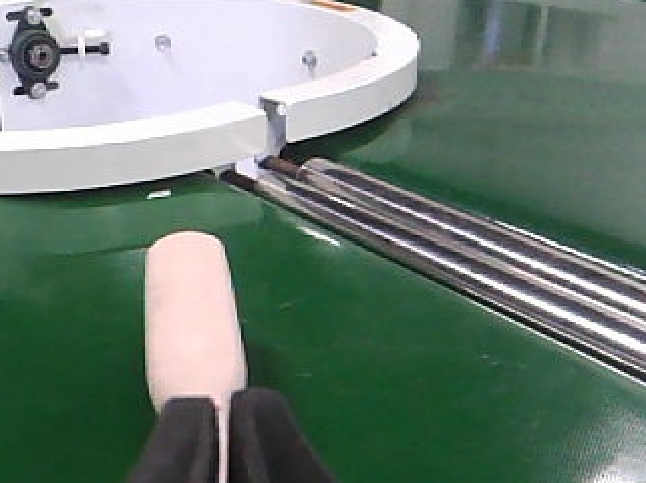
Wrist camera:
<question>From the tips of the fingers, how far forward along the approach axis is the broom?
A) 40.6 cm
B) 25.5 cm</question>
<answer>B</answer>
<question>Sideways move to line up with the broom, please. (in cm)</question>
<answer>0.8 cm left</answer>
